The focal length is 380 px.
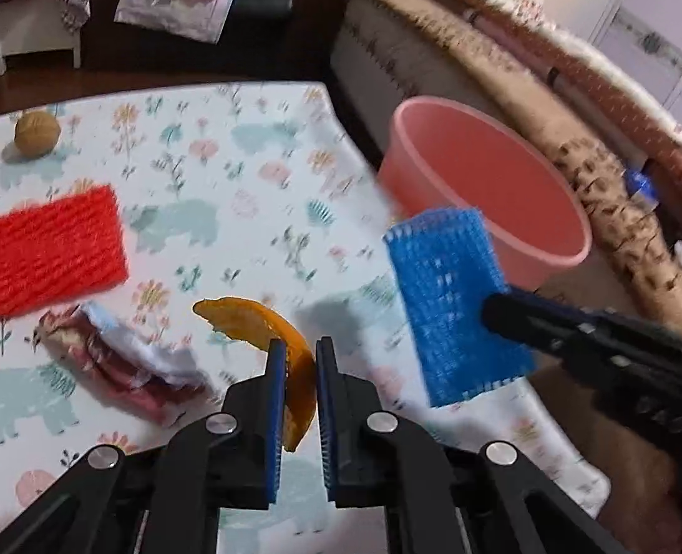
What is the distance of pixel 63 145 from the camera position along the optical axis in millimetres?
218

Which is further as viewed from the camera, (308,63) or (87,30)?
(308,63)

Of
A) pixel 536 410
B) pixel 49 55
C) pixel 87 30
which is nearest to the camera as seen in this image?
pixel 536 410

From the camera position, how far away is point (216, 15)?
3.218 ft

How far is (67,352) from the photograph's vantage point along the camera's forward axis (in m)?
0.151

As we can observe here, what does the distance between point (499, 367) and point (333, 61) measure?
1409 mm

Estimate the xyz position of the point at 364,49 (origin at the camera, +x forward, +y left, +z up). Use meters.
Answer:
(1.081, -0.089, 0.725)

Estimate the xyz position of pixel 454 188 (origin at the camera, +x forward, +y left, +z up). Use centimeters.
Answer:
(44.6, -13.9, 10.6)

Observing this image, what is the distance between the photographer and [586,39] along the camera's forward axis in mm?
2049

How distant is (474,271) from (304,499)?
0.427 ft

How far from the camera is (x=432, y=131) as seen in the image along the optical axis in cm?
38.8

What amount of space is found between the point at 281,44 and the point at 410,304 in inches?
52.07

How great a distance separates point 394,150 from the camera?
29.3cm

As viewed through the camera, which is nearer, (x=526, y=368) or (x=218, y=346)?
(x=526, y=368)

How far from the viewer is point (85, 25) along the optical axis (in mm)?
875

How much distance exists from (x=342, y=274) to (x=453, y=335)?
0.089 meters

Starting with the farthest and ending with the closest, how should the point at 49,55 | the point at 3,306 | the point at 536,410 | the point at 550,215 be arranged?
the point at 49,55 → the point at 550,215 → the point at 536,410 → the point at 3,306

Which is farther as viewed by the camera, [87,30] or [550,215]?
[87,30]

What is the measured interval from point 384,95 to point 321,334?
979mm

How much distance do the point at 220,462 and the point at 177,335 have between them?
0.123 meters

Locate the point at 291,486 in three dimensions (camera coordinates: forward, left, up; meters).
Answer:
(0.156, 0.020, -0.096)

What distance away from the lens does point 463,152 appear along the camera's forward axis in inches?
16.40

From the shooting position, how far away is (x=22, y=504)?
0.101m
